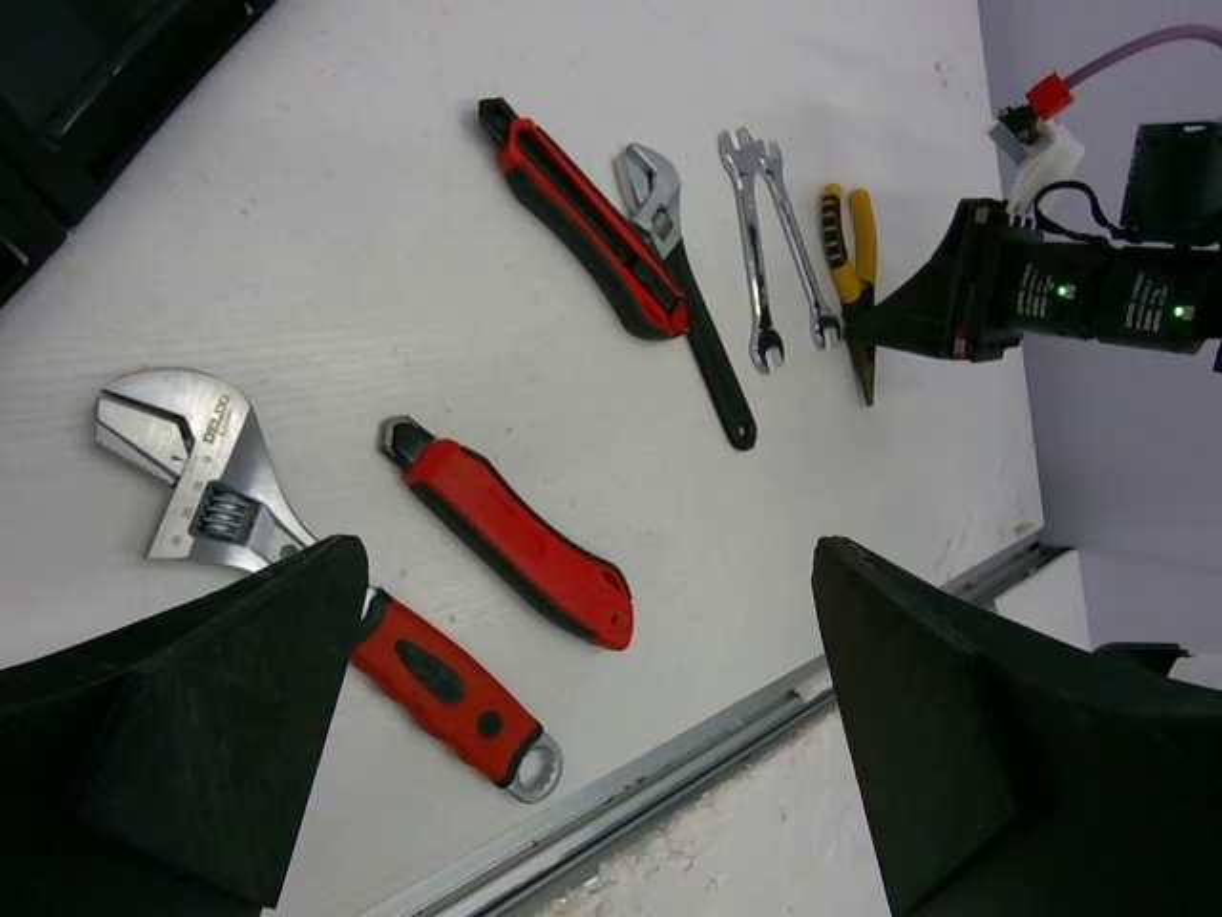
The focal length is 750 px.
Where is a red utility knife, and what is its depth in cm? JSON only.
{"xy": [579, 591], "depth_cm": 35.8}
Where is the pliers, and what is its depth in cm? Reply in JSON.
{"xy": [854, 277], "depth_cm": 53.5}
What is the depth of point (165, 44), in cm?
23.8
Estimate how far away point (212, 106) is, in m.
0.283
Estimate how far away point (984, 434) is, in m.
0.684
